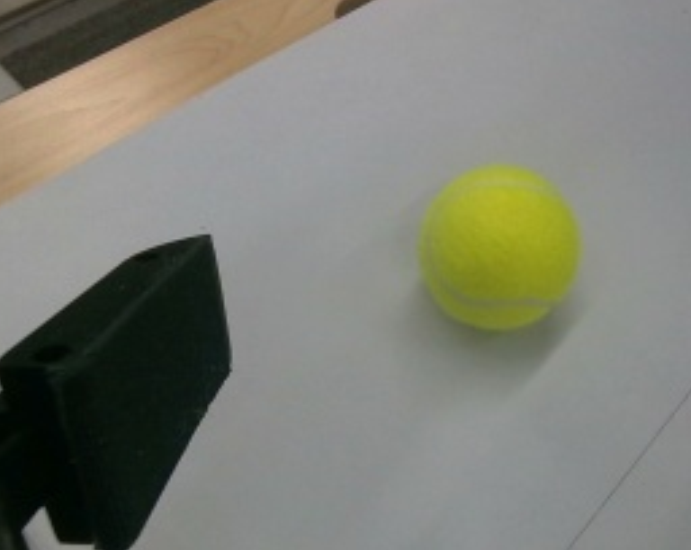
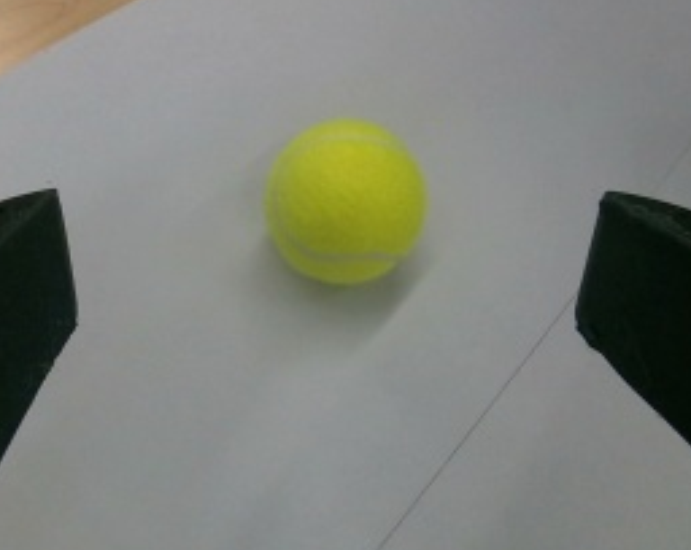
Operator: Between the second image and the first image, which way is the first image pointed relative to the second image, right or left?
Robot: Left
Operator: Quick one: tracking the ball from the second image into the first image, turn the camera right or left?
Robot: Right
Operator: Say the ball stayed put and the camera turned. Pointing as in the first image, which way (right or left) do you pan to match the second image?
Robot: Right
